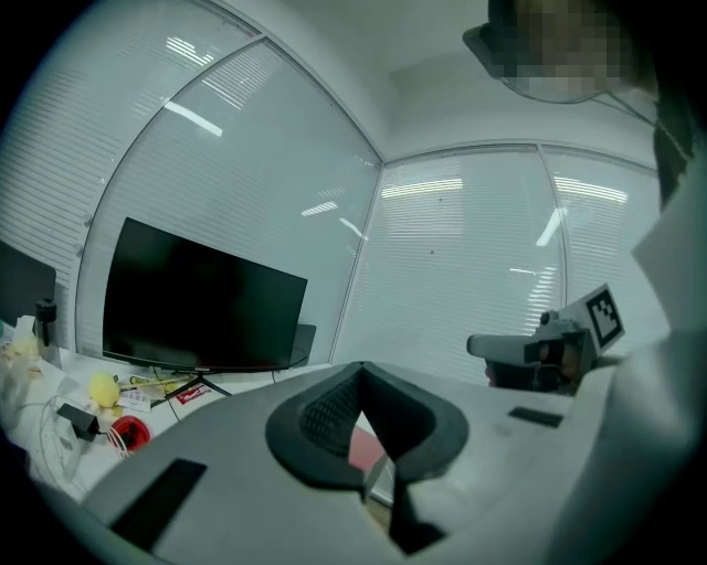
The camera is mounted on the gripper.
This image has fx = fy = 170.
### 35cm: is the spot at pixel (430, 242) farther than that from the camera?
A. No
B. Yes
B.

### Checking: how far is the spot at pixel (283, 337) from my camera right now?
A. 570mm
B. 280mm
A.

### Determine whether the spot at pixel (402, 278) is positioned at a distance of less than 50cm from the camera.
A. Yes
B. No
B.

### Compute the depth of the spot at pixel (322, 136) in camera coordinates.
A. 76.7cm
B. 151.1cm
A.

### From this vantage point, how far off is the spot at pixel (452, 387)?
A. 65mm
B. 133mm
A.

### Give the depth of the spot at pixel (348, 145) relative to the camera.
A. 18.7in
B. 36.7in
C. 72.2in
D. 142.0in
B.

